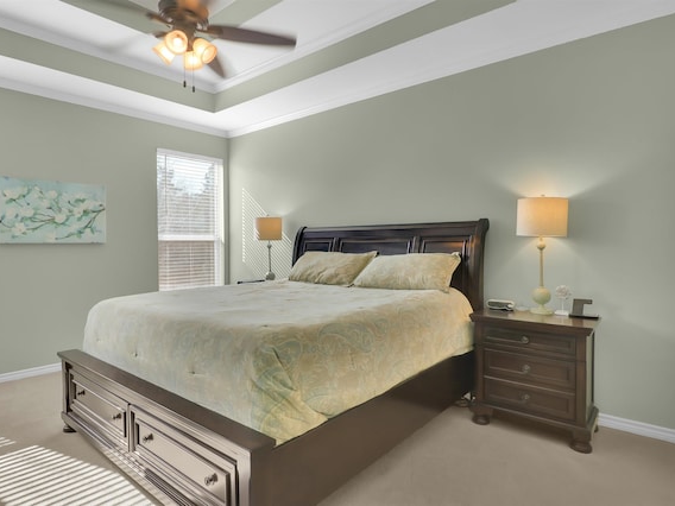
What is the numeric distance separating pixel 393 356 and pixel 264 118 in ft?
12.4

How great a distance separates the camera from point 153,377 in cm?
215

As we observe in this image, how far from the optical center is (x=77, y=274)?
434 cm

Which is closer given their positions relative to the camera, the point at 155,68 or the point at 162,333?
the point at 162,333

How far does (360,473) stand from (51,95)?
444 centimetres

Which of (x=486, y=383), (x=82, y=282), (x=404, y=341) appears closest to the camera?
(x=404, y=341)

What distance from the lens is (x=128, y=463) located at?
215 cm

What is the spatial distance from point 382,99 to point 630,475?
3.47 meters

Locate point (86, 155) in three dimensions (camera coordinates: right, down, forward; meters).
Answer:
(-2.63, -1.03, 4.37)

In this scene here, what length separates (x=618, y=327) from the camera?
274cm

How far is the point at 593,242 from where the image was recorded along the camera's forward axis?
2.83 meters

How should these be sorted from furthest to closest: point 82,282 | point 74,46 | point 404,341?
point 82,282
point 74,46
point 404,341

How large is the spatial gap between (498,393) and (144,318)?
7.52ft

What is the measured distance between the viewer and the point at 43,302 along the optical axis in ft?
13.5

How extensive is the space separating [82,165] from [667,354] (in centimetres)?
530

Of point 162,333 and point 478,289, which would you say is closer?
point 162,333

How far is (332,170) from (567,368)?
9.72 feet

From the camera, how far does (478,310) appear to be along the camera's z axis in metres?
3.11

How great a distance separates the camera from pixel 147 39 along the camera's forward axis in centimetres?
368

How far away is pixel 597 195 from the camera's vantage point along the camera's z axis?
2807 mm

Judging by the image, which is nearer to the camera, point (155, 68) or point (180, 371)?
point (180, 371)

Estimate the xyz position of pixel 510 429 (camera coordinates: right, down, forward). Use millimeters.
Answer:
(1163, 1184, 2726)

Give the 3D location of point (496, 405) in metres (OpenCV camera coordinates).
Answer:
(1.08, 1.04, 2.76)
